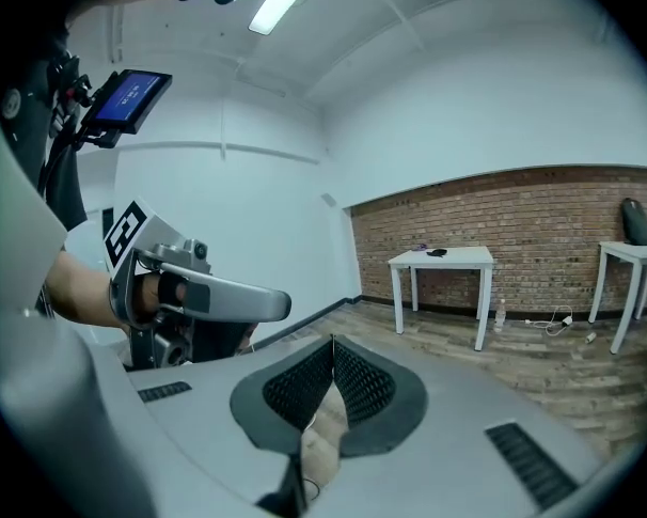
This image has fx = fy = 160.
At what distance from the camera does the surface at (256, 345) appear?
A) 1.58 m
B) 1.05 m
A
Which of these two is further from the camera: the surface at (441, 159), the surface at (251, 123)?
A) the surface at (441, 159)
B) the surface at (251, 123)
B
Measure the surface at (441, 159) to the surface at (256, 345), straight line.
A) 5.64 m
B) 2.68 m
B
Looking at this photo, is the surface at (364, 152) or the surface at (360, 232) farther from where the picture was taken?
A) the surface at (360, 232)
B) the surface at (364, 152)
A
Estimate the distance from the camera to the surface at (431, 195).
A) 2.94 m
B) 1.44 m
B
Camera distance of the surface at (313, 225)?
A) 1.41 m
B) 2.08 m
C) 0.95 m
B
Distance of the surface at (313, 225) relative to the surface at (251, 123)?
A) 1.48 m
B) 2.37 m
A
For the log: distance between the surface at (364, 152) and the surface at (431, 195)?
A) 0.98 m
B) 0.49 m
A
